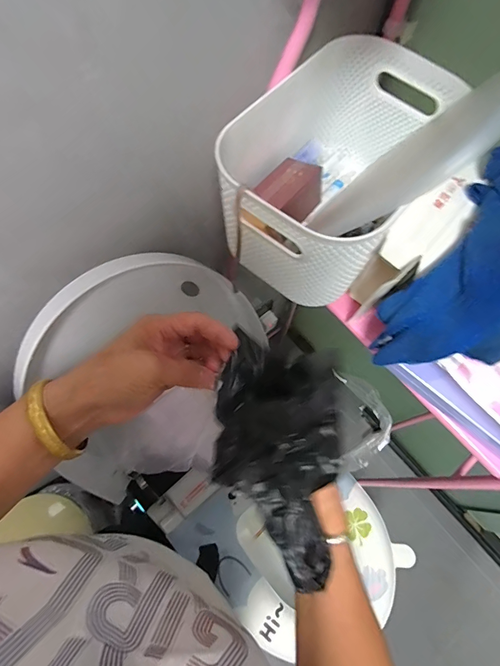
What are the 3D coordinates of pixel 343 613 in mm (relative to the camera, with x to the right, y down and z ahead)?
(76, 229, 313)

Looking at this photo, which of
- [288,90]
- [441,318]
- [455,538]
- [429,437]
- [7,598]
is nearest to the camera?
[7,598]

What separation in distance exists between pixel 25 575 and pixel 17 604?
0.017 m

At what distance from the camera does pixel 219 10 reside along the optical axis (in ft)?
1.076

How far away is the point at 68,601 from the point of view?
228 millimetres

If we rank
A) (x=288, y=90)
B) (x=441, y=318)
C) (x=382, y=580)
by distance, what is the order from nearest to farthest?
(x=441, y=318) < (x=288, y=90) < (x=382, y=580)

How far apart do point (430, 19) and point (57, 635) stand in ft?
2.170

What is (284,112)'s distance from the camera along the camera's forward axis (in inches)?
16.42

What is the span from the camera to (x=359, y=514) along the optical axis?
82.4cm

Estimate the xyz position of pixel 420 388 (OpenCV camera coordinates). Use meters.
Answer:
(0.191, 0.062, 0.431)

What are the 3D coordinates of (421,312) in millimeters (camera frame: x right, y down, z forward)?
(151, -18, 338)

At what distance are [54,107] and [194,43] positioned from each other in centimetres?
13.7

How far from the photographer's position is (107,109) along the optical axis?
0.336 m

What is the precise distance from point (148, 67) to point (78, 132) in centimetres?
8.2

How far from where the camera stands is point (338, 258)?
1.149 ft

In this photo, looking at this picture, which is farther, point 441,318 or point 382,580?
point 382,580

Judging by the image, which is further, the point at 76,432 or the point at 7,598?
the point at 76,432

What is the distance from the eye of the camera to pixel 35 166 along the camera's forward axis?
329 mm

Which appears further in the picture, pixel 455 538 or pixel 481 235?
pixel 455 538

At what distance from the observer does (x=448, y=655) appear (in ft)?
4.192

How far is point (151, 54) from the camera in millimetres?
320

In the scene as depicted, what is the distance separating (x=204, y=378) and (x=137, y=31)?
0.907 ft

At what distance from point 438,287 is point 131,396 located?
0.270 m
